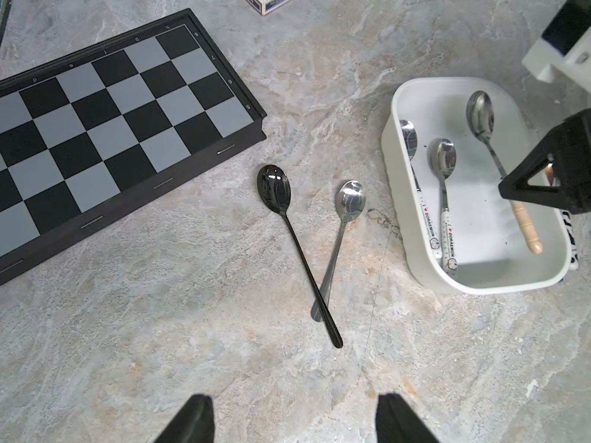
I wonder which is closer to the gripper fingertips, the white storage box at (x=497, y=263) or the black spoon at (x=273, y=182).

The black spoon

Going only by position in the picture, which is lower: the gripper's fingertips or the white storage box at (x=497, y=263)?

The gripper's fingertips

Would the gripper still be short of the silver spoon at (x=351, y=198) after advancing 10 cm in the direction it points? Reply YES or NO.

YES

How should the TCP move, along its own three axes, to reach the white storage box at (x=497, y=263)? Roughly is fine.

25 cm right, 9 cm down, 24 cm forward

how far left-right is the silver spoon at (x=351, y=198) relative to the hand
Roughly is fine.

7 cm right

